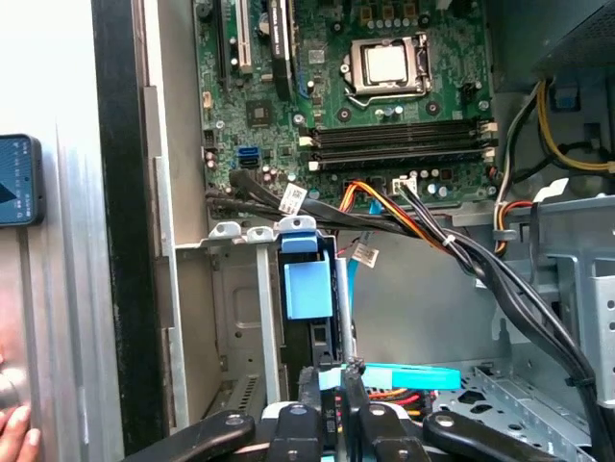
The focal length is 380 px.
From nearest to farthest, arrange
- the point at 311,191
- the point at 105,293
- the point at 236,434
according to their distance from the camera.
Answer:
the point at 236,434 → the point at 311,191 → the point at 105,293

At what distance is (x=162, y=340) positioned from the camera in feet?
0.538

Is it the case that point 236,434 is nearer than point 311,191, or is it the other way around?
point 236,434

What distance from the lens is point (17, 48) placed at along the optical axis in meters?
0.335

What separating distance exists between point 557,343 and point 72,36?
1.445 feet

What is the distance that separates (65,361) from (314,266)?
0.936 ft

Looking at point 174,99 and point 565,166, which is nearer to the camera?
point 174,99

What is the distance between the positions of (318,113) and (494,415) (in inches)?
10.29

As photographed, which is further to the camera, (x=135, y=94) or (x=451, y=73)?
(x=451, y=73)

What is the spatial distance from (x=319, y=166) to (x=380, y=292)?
123 mm

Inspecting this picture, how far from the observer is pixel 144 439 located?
6.27 inches

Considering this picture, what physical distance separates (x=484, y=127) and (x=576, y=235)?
11.6 centimetres

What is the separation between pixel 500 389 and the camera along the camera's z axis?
0.279 meters

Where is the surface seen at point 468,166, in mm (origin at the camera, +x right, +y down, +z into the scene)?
(136, -58, 320)

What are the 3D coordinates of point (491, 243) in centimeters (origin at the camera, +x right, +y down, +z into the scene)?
(15.8, 0.7, 32.6)

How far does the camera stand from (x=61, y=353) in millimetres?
334

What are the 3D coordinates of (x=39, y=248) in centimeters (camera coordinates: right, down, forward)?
(-23.8, 1.2, 33.4)

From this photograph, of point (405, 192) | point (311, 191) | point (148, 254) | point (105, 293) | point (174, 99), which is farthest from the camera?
point (105, 293)

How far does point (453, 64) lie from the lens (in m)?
0.319

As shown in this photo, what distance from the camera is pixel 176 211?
23.4 centimetres

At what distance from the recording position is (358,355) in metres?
0.336

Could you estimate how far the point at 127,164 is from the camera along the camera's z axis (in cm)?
16.1

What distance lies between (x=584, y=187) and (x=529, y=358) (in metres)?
0.149
